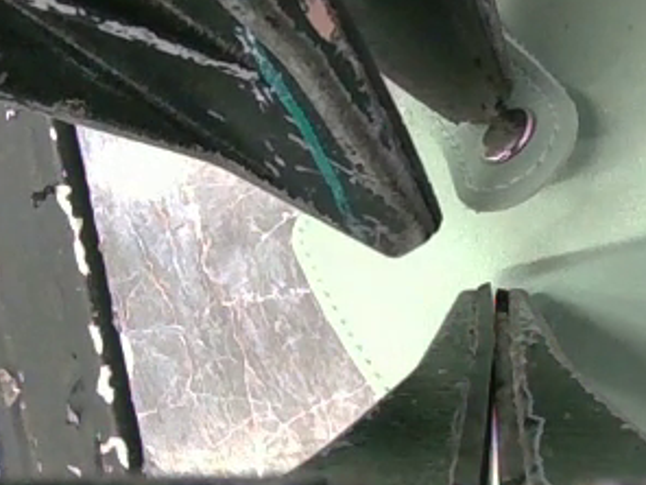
What is the true 3D distance from the surface at <121, 464> to the surface at <590, 12>? Roughly is fine.
17 cm

What's the camera depth reading for the surface at <507, 413>? Roughly is fine.
9 cm

Which is more close to camera, the surface at <291, 341> or the surface at <14, 420>?
The surface at <291, 341>

Distance of the surface at <638, 300> from the lens? Roughly is fine.
13 cm

What is the distance between the camera and the surface at <121, 464>? Roughly is fine.
26 cm

Relative to the camera, is the surface at <463, 472> nearer than the surface at <590, 12>? (Y/N)
Y

What distance separates the surface at <14, 420> from the surface at <507, 413>? Roughly is fine.
22 cm

